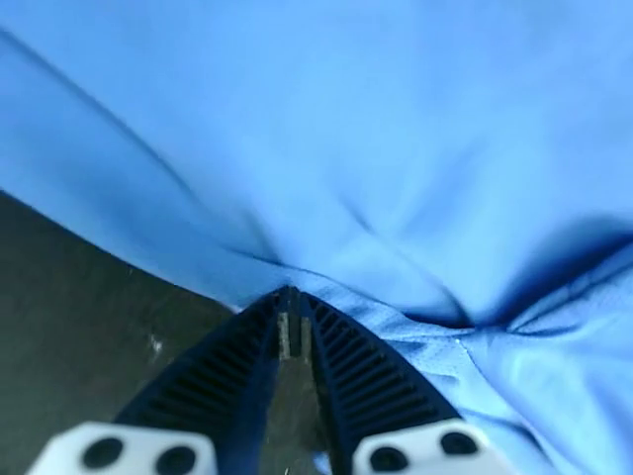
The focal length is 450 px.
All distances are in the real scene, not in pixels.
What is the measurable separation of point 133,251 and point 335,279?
0.064 metres

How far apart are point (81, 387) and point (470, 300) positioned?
0.519 feet

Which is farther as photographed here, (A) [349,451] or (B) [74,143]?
(B) [74,143]

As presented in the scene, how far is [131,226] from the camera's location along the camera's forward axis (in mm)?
138

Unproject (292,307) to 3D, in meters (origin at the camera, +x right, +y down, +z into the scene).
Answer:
(-0.005, 0.021, 0.126)

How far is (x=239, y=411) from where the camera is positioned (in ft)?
0.286

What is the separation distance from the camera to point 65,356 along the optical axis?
17.7 centimetres

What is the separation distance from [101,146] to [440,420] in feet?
0.369

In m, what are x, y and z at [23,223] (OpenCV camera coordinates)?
(-0.091, -0.003, 0.143)

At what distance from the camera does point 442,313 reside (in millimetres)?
148

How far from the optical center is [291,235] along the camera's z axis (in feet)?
0.457

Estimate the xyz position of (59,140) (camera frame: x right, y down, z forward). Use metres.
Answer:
(-0.071, -0.026, 0.128)

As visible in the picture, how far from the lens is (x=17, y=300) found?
16.3 cm

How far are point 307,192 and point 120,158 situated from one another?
0.055 m

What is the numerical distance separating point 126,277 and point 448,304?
107mm

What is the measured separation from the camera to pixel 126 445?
74 millimetres

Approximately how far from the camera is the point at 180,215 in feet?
0.457

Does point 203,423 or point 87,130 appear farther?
point 87,130

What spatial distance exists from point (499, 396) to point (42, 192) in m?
0.158

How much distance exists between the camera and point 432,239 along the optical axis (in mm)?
139

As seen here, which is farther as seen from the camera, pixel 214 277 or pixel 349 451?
pixel 214 277
